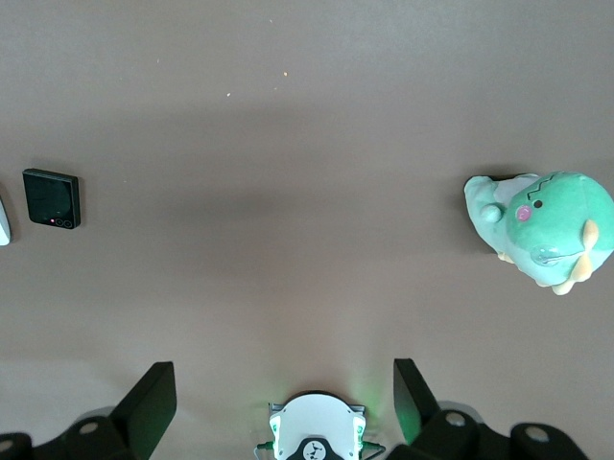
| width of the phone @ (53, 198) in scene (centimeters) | 7.7 |
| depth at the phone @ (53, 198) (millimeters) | 547 |
